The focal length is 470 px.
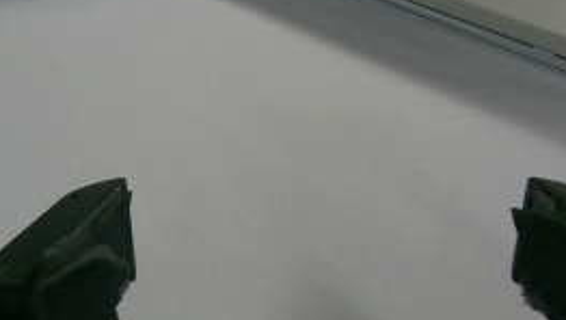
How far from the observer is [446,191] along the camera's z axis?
0.566ft

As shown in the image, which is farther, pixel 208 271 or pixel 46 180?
pixel 46 180

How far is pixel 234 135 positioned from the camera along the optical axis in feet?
0.634

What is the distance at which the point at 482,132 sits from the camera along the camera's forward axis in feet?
0.623

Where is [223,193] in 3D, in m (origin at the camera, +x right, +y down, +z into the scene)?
(-0.022, 0.013, 0.175)

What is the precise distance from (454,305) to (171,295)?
3.53 inches

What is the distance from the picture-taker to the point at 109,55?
0.228 meters

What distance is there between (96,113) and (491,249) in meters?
0.166

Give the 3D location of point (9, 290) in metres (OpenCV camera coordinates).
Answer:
(-0.036, 0.017, 0.060)

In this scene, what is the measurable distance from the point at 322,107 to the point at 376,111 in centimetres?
2.3

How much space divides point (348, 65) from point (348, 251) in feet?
0.315

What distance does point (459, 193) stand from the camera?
0.563 feet

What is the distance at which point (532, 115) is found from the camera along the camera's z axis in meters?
0.195

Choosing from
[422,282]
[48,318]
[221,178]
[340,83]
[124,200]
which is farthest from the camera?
[340,83]

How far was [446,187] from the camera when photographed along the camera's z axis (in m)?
0.174

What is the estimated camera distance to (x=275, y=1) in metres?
0.253

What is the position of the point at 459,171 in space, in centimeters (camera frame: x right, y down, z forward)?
(6.7, 0.5, 17.8)

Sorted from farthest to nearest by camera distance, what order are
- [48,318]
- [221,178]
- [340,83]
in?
[340,83] > [221,178] > [48,318]

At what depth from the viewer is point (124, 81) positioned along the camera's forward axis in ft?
0.709

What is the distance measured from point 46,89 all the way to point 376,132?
14.9cm

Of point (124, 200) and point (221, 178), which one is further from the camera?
point (221, 178)

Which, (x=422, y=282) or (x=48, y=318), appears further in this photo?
(x=422, y=282)

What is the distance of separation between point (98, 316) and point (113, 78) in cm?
16.2
